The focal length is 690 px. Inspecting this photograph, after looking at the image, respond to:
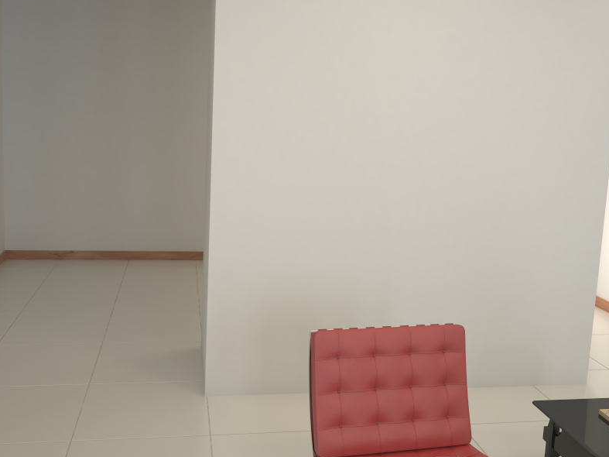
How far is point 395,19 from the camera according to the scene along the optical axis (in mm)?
3884

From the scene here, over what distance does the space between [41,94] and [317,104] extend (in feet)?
13.3

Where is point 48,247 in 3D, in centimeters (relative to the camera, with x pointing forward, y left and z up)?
(715, 266, -19)

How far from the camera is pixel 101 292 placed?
610 centimetres

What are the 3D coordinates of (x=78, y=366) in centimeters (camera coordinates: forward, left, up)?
(446, 145, -89)

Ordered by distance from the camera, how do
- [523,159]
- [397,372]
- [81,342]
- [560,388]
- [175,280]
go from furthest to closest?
[175,280], [81,342], [560,388], [523,159], [397,372]

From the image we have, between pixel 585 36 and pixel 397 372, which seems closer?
pixel 397 372

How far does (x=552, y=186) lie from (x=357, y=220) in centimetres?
127

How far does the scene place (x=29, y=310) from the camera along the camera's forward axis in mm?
5526

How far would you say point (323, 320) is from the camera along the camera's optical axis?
13.6 feet

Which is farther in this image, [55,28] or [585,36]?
[55,28]

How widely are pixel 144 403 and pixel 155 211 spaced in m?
3.55

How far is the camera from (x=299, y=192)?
13.1ft

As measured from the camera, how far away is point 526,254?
431cm

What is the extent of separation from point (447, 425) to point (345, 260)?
1362 millimetres

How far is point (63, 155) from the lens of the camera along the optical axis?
23.0 ft

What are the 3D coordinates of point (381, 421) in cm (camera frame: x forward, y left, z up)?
(291, -32, -81)

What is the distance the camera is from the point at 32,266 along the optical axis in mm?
6877

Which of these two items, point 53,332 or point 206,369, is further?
point 53,332

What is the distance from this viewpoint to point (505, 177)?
4.19m

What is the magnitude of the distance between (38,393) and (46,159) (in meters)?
3.53

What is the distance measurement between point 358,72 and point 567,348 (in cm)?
226

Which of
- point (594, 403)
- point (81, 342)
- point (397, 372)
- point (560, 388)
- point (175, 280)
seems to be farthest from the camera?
point (175, 280)
